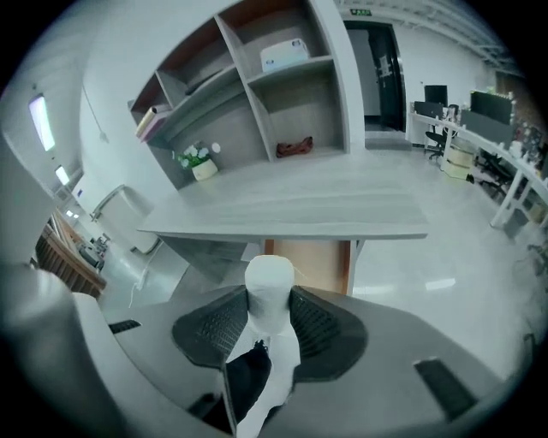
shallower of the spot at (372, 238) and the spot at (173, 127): the spot at (372, 238)
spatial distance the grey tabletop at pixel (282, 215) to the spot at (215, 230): 5 inches
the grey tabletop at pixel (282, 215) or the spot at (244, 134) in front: the grey tabletop at pixel (282, 215)
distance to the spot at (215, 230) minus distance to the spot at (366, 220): 3 inches
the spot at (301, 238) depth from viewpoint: 7 inches
